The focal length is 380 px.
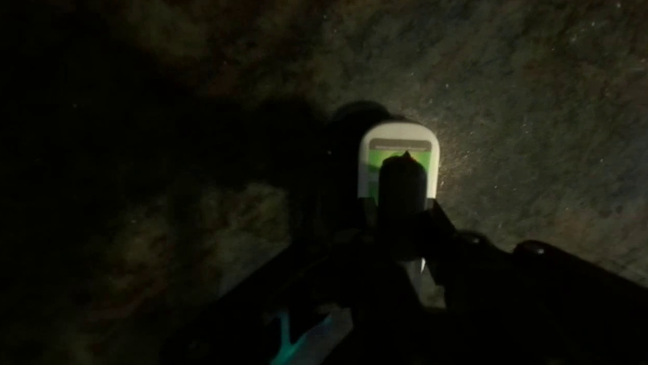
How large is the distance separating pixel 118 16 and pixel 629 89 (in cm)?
28.7

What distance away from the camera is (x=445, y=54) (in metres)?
0.202

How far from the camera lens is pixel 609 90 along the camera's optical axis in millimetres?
230

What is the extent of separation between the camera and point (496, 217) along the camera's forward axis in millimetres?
241

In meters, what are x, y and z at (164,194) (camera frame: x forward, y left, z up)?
(0.192, 0.081, -0.006)

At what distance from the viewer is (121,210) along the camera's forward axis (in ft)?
0.624

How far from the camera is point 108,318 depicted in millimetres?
206

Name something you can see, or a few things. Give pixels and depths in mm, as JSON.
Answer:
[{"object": "brush", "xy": [399, 131], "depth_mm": 187}]

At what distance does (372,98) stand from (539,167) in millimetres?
120

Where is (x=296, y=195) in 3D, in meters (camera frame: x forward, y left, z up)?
(0.208, 0.015, -0.007)

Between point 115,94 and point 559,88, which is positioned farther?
point 559,88

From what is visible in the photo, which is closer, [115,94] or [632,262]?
[115,94]

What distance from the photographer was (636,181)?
0.257m

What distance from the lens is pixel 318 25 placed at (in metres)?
0.184

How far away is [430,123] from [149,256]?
0.169 m

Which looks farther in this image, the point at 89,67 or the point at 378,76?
the point at 378,76

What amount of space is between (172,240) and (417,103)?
0.150 m

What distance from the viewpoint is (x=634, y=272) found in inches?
11.12
